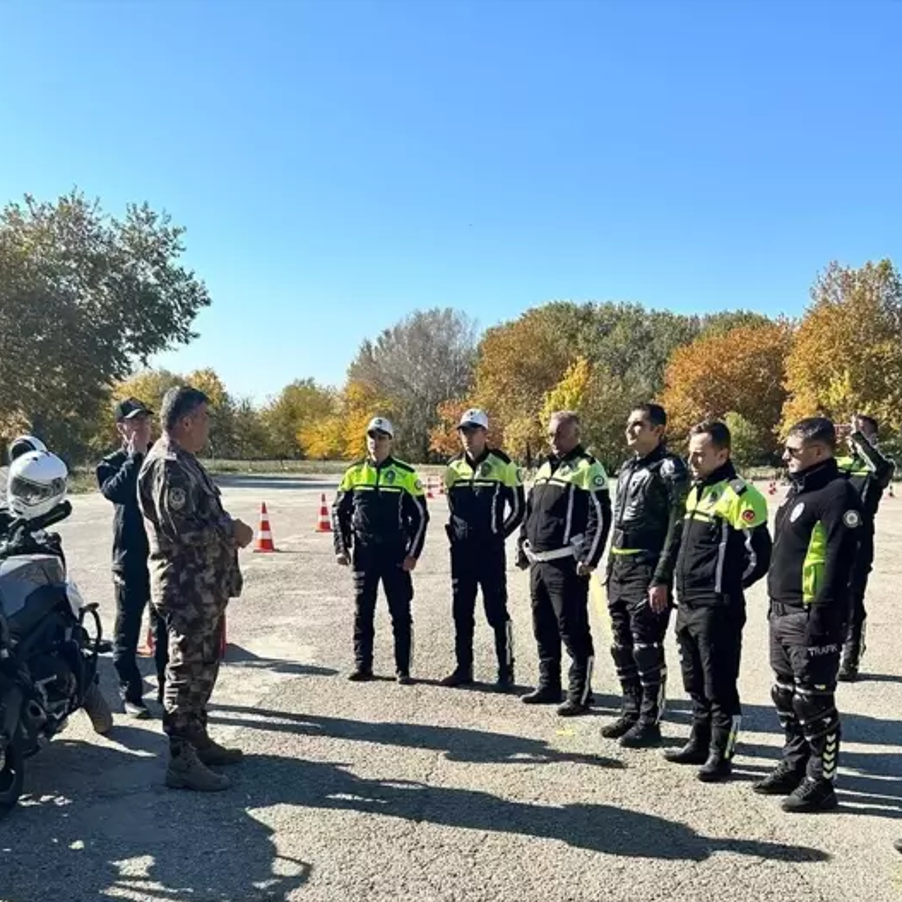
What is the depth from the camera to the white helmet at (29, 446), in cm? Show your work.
Edge pixels: (8, 461), (46, 447)
Physical span parallel to the image plane ≈ 27.0 cm
Apparent span = √((46 − 8)² + (461 − 447)²) = 40 px
Focal length ≈ 880 px
Distance from the camera = focal length × physical span / apparent span = 880 × 27.0 / 40 = 594.0 cm
